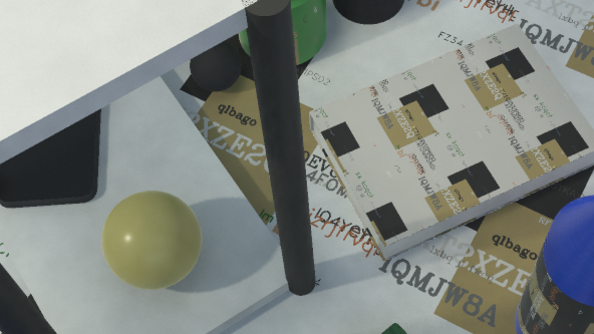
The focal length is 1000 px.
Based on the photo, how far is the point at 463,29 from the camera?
799mm

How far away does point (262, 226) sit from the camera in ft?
2.332

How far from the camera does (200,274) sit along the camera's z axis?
69.6cm

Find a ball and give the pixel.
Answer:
(217, 67)

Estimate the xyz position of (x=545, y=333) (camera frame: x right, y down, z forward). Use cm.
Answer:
(15.6, 10.5, 62.7)

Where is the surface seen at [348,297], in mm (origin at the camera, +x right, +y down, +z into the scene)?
(36, 91, 697)

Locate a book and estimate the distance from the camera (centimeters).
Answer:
(453,140), 72.1 centimeters

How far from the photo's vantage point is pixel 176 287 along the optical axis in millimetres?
692

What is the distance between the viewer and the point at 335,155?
0.720 meters

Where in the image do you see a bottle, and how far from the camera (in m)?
(590, 271), 0.540 m

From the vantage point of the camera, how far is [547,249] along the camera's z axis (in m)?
0.568

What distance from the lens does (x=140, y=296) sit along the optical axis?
69.0 centimetres

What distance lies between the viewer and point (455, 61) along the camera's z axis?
2.471 feet

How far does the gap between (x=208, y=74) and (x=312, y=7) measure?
3.69 inches
